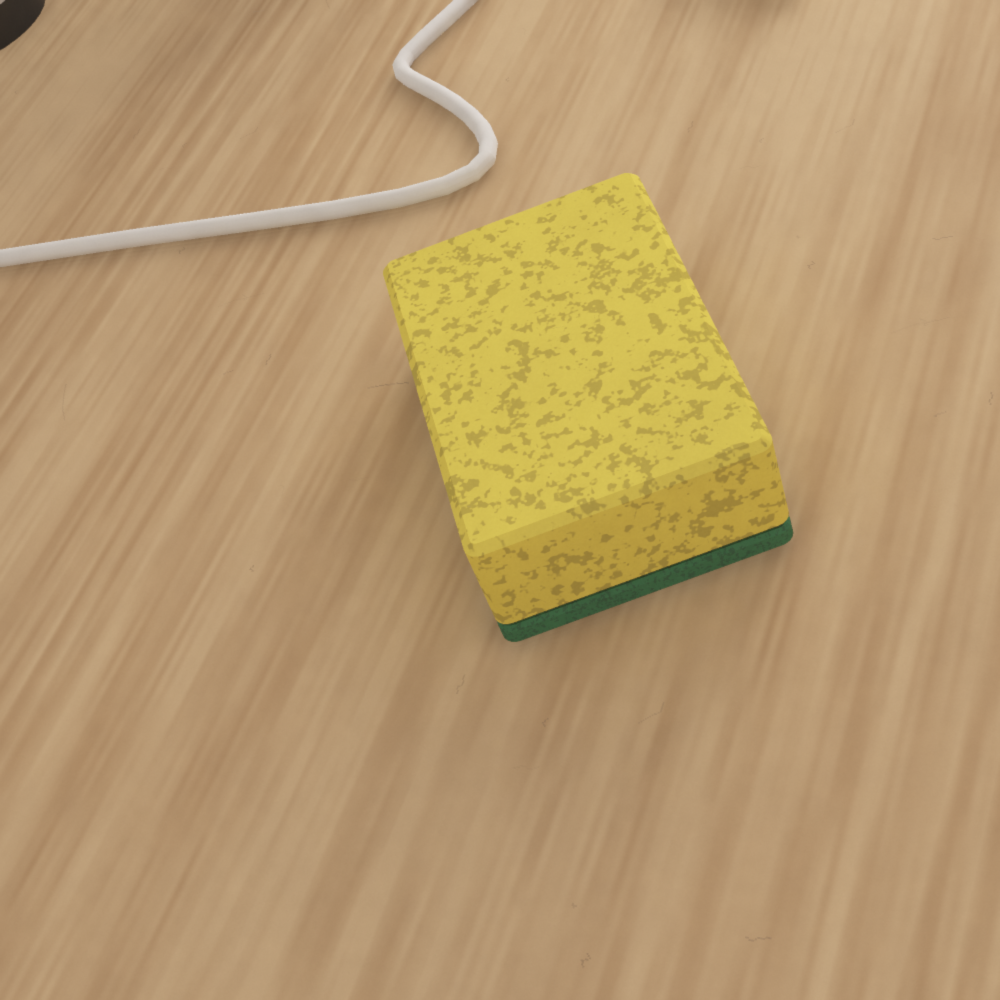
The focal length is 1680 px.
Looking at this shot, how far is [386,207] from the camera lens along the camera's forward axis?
504mm

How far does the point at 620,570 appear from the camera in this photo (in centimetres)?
37.4

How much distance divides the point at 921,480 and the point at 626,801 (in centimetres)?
10.3

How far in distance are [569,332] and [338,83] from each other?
8.09 inches

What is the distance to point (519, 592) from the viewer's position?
371mm

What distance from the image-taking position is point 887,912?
317mm

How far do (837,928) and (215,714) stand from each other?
0.509 ft

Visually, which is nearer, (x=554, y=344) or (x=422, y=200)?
(x=554, y=344)

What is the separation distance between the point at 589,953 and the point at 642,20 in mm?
321

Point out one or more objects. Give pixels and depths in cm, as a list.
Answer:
- sponge (583, 409): 37.8 cm

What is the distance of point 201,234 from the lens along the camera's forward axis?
1.708ft

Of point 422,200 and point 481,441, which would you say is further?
point 422,200

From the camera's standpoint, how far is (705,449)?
1.181 ft

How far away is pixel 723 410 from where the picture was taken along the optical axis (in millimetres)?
366

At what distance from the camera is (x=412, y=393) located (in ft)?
1.475

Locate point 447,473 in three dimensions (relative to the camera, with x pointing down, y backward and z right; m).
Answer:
(-0.006, -0.377, -0.012)

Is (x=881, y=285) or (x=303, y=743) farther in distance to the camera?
(x=881, y=285)

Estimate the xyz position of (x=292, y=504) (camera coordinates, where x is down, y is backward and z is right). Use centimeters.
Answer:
(0.1, -43.4, -5.4)
